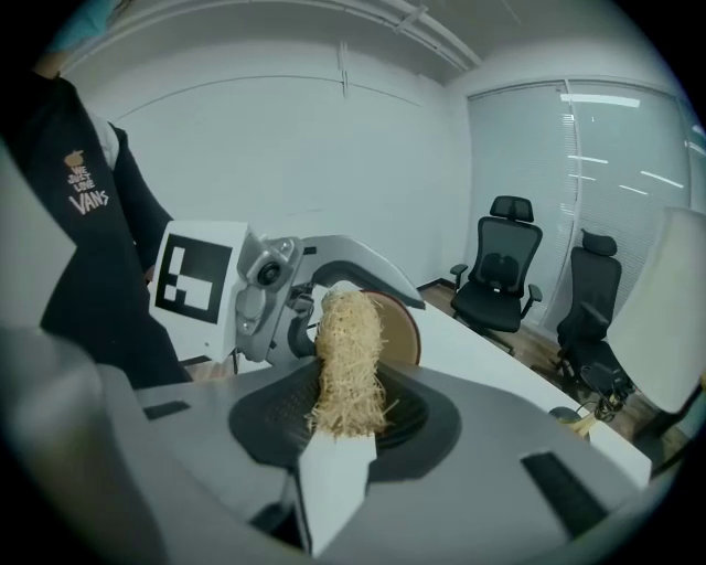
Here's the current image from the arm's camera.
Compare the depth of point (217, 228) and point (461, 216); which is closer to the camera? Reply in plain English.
Point (217, 228) sits closer.

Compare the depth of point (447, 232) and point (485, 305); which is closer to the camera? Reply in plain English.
Point (485, 305) sits closer.

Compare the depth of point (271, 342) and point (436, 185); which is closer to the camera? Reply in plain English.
Point (271, 342) sits closer.

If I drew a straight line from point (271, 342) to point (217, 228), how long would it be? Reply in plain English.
Close to 92 mm.

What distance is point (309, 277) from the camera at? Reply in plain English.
Its depth is about 126 mm.

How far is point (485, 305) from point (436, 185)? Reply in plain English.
~1352 mm

